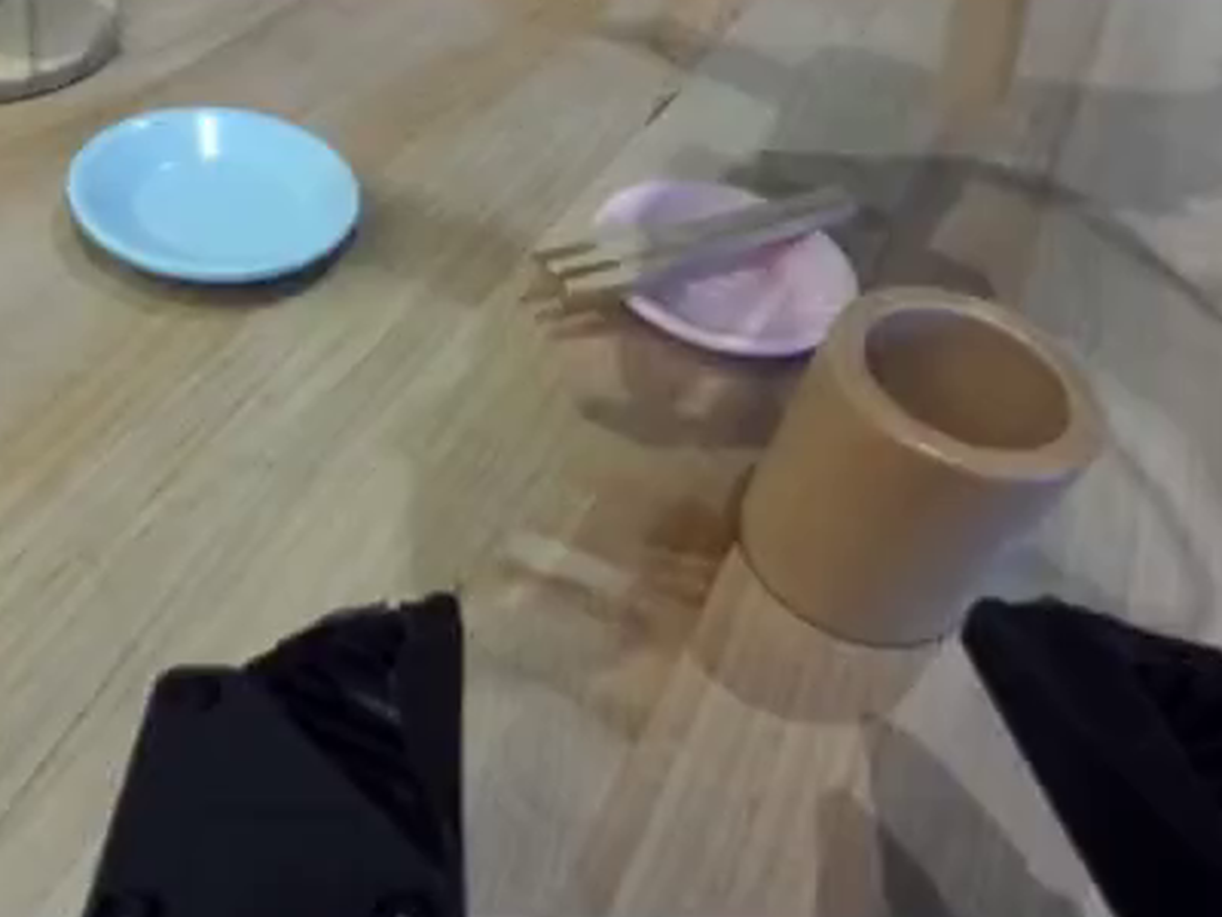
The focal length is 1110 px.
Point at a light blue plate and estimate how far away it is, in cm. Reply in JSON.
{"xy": [212, 194], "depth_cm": 32.0}
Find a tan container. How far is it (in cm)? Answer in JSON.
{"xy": [856, 560], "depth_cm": 23.9}
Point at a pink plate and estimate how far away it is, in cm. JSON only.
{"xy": [756, 310], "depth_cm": 32.1}
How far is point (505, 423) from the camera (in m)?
0.283
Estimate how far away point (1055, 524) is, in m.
0.290
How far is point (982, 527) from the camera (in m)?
0.224
